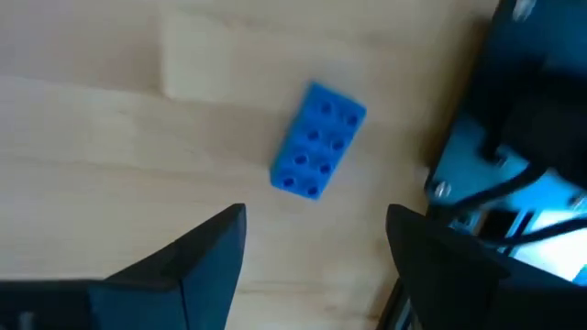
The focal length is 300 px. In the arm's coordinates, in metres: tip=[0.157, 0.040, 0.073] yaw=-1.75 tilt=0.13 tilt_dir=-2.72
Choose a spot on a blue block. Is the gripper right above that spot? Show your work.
Blue block: at (317, 140)
Spot straight below the gripper: (301, 134)
Gap right in the picture ≈ 0.010 m
Gap up in the picture ≈ -0.003 m
Picture right, in the arm's axes = (cos(yaw), sin(yaw)) = (cos(-1.75), sin(-1.75)) = (-0.178, -0.984)
Picture up, in the arm's axes = (-sin(yaw), cos(yaw)) = (0.984, -0.178)
Move = gap right × picture right + gap up × picture up = 0.010 × (-0.178, -0.984) + (-0.003) × (0.984, -0.178) = (-0.005, -0.009) m
Goal = tip + move = (0.157, 0.040) + (-0.005, -0.009) = (0.152, 0.031) m
Length of the move = √((-0.005)² + (-0.009)²) = 0.010 m
Lined up (within 0.02 m)? 0.010 < 0.02, so yes
